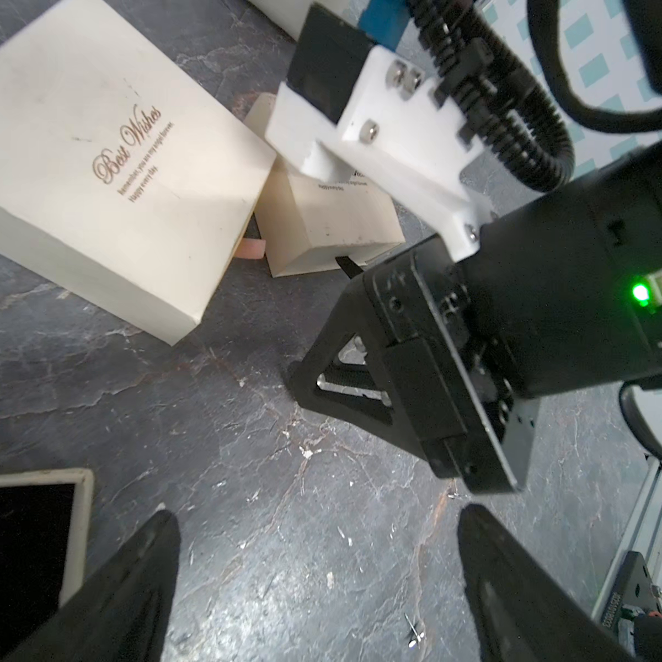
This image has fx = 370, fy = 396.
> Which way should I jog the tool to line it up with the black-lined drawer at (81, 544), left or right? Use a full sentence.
Relative to the end effector, the black-lined drawer at (81, 544) falls on the left.
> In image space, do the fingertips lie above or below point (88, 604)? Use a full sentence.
In the frame, the fingertips are above point (88, 604).
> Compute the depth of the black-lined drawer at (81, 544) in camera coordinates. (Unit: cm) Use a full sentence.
The camera depth at the black-lined drawer at (81, 544) is 10.8 cm.
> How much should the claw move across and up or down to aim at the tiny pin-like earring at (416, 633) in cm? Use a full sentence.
To point right at the tiny pin-like earring at (416, 633), I need to shift 5.3 cm right and 14.1 cm down.
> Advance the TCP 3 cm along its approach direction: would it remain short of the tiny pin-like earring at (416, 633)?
yes
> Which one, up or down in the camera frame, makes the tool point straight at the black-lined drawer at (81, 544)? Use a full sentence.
To point right at the black-lined drawer at (81, 544), the image-frame shift for the gripper is down.
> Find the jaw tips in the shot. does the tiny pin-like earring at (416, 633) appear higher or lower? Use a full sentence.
In the shot, the tiny pin-like earring at (416, 633) appears lower than the jaw tips.
